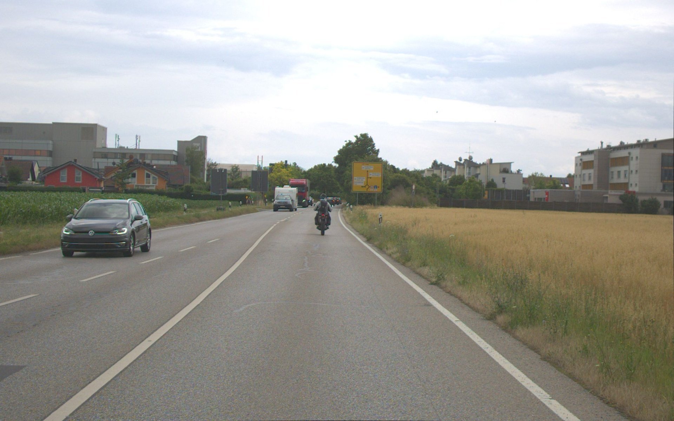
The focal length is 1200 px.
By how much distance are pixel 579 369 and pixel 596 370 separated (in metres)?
0.22

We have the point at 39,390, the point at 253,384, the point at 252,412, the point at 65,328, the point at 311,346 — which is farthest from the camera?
the point at 65,328

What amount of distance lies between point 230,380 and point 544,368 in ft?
10.5

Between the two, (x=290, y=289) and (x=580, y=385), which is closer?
(x=580, y=385)

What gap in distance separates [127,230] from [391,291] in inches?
444

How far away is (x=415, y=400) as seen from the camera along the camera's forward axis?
9.42 metres

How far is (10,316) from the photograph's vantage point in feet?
50.7

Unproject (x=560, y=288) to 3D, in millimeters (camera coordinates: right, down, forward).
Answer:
(3330, 1204, 17734)

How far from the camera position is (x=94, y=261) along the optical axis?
93.2ft

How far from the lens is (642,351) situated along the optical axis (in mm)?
11943

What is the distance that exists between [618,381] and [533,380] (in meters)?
1.05

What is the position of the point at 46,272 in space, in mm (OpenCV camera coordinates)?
(-5891, 1348, 24566)

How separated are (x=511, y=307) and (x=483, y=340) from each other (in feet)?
6.63

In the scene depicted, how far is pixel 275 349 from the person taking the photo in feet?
41.3

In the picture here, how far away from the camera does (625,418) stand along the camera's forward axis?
8898mm

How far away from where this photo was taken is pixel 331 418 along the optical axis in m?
8.64

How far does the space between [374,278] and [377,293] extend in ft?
14.4

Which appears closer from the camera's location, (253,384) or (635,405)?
(635,405)

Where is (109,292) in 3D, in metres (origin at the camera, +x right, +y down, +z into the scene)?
(-3.63, 1.39, 19.39)

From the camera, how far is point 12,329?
13870 mm

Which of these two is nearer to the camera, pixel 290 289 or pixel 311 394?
pixel 311 394

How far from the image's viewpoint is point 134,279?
22.4m

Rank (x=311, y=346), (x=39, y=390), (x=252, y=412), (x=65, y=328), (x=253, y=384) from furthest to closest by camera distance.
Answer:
(x=65, y=328)
(x=311, y=346)
(x=253, y=384)
(x=39, y=390)
(x=252, y=412)
